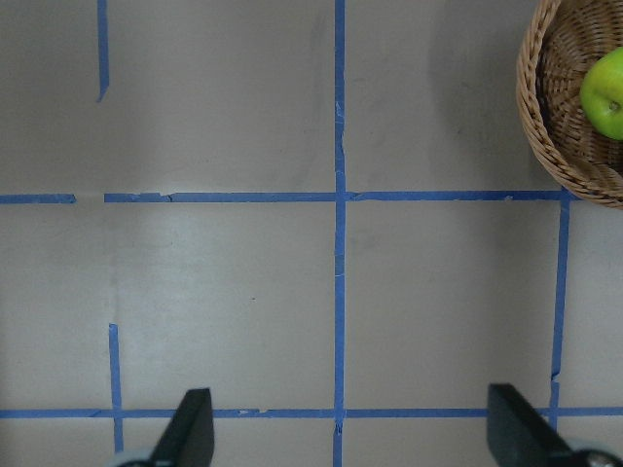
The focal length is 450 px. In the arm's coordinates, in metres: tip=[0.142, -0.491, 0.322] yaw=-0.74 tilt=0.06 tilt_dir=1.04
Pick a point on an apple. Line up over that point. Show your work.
Apple: pixel (602, 85)
Where the gripper would land: (330, 277)
Offset right in the picture ≈ 0.242 m
Offset up in the picture ≈ 0.178 m
Picture right, in the arm's axes = (cos(yaw), sin(yaw)) = (cos(-0.74), sin(-0.74)) = (0.738, -0.674)
Picture up, in the arm's axes = (-sin(yaw), cos(yaw)) = (0.674, 0.738)
Move = offset right · picture right + offset up · picture up = 0.242 · (0.738, -0.674) + 0.178 · (0.674, 0.738) = (0.299, -0.032) m
New position = tip + move = (0.142, -0.491) + (0.299, -0.032) = (0.441, -0.523) m
Distance to move = √(0.299² + (-0.032)²) = 0.301 m
Lined up to begin with (within 0.02 m)? 0.301 ≥ 0.02, so no
